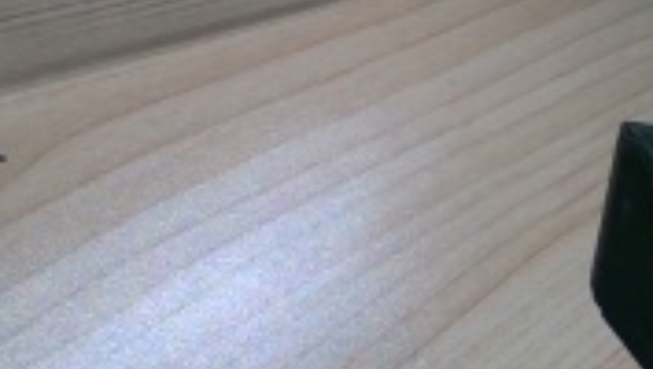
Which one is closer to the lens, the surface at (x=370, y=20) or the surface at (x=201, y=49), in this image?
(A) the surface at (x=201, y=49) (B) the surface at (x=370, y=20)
(A)
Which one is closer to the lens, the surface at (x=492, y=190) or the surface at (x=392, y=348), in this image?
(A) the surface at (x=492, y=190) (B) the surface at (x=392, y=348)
(B)
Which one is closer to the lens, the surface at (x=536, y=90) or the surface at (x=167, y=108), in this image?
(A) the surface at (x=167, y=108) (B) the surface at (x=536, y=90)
(A)
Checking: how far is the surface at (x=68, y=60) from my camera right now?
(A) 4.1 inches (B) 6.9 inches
(B)
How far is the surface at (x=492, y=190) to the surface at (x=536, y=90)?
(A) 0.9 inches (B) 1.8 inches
(B)
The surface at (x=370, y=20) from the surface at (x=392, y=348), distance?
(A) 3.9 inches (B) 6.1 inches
(A)
